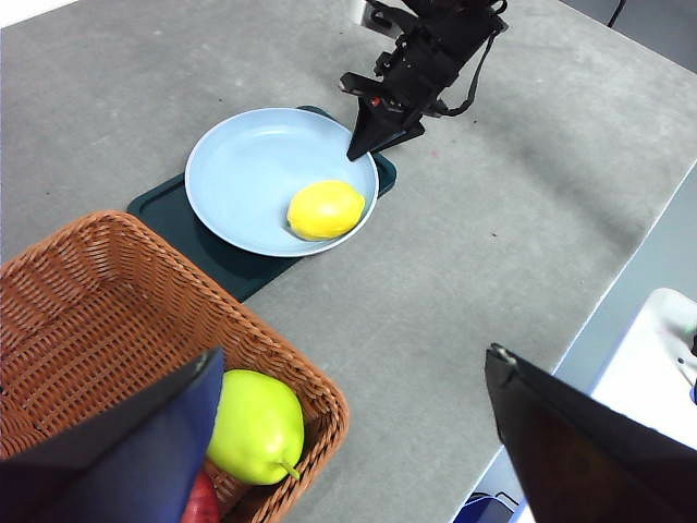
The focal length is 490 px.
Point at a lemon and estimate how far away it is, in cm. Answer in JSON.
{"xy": [326, 210], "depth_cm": 48.6}
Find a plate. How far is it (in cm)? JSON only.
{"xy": [249, 163], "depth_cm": 56.9}
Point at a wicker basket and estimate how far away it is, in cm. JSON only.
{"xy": [76, 317], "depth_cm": 43.8}
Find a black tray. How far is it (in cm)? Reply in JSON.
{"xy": [219, 256], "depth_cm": 49.7}
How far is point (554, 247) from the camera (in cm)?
56.0
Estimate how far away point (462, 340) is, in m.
0.481
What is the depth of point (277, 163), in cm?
57.5
